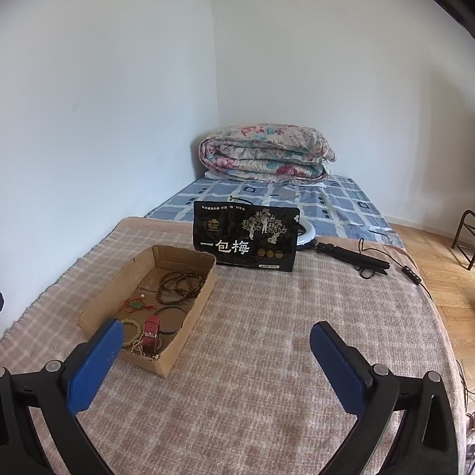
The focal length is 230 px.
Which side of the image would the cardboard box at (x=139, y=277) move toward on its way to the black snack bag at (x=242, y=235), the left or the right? Right.
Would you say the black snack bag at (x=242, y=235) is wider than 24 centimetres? No.
